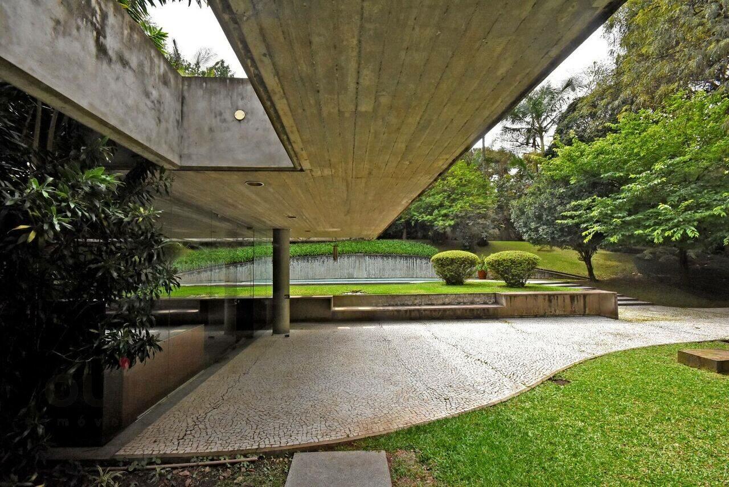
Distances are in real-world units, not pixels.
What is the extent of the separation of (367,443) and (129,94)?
339cm

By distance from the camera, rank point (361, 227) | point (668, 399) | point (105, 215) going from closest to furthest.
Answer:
point (105, 215) < point (668, 399) < point (361, 227)

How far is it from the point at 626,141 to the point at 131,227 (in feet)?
46.0

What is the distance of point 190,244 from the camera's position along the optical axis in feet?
14.4

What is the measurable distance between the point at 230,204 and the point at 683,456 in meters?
5.70

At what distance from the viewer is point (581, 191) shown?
43.9 feet

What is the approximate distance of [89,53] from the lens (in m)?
1.88

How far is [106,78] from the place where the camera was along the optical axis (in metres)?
2.05

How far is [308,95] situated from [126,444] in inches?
132

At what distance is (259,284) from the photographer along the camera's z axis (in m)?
7.42

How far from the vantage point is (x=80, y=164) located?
2162 mm

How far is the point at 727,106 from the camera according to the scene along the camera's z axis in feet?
28.2

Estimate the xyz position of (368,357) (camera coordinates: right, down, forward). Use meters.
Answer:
(0.06, 1.95, 5.43)

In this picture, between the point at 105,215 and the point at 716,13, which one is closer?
the point at 105,215

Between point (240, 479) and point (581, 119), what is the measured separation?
21.5 metres

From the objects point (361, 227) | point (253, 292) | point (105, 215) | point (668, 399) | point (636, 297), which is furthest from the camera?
point (636, 297)

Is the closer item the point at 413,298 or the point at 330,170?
the point at 330,170

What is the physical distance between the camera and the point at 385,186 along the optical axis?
422 cm

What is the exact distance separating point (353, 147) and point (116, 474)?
10.6ft

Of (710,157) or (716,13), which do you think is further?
(710,157)

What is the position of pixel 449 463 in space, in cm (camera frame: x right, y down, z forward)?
(68, 177, 256)

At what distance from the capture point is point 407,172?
11.8 ft

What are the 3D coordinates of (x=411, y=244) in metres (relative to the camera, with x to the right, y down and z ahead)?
(3.15, 0.06, 21.33)
